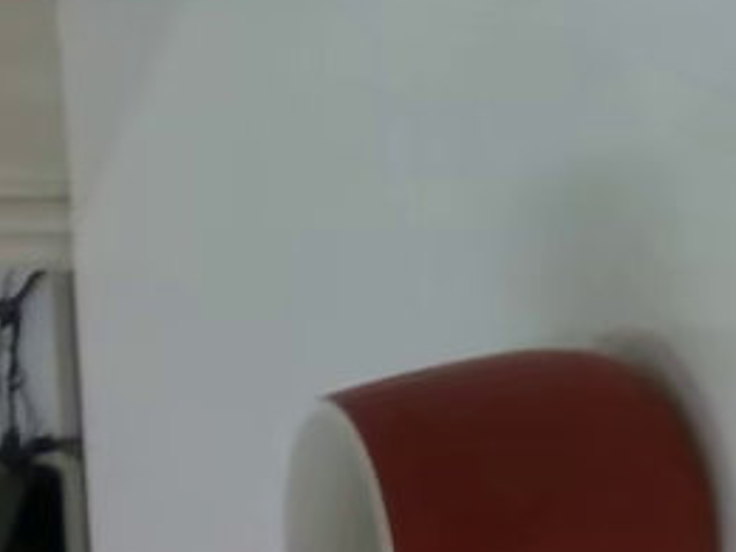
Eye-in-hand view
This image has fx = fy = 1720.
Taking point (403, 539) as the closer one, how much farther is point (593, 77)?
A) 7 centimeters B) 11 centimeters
A)
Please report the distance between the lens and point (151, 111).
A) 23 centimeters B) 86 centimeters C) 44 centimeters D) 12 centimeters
B)
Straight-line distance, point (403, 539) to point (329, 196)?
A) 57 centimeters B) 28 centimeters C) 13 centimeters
B)
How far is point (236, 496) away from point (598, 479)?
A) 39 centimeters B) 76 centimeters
A)
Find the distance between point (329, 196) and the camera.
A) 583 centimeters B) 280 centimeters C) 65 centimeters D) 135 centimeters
C)
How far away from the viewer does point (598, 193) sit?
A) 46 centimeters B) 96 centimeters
A)
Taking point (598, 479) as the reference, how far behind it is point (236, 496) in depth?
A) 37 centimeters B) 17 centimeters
A)
